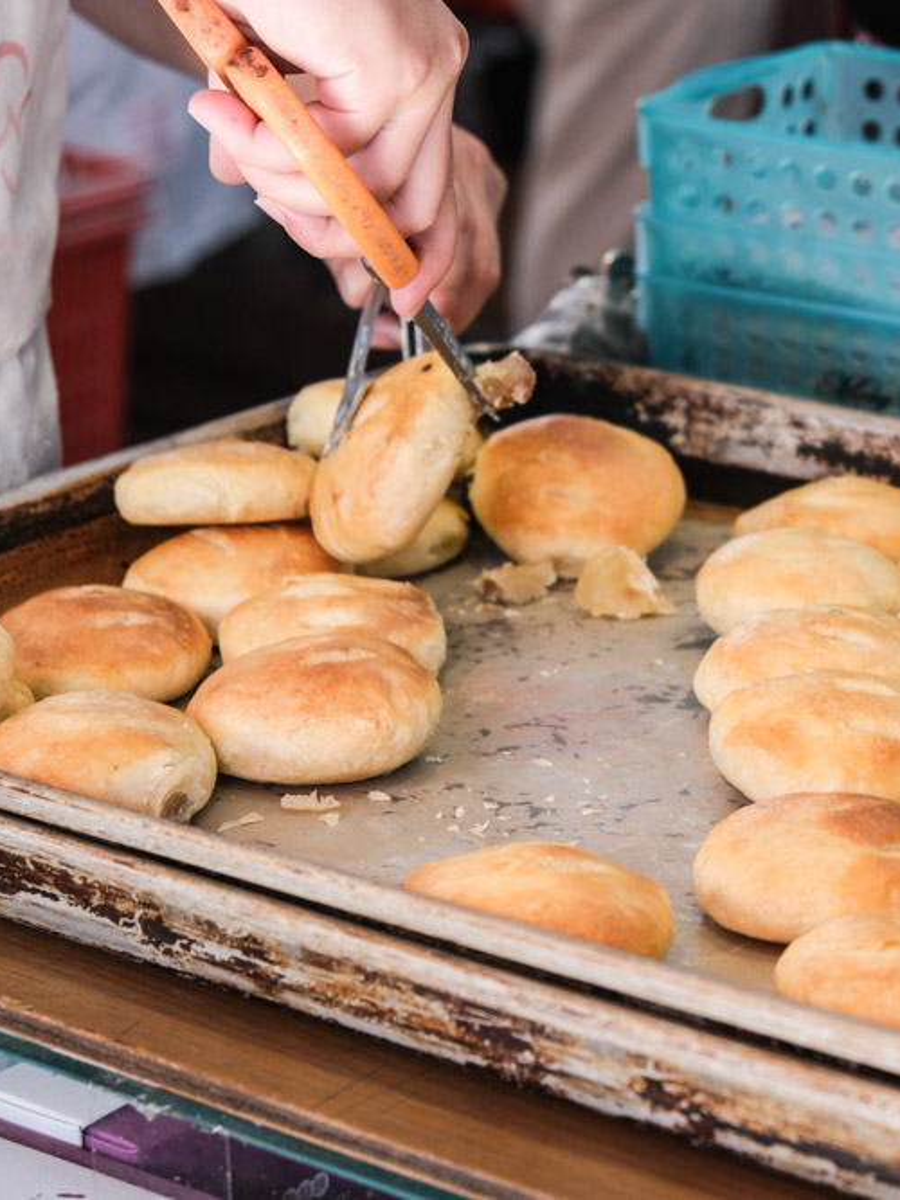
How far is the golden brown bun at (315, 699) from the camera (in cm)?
102.3
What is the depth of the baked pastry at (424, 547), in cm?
117.2
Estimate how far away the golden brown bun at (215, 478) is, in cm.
112.6
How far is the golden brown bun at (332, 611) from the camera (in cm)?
108.7
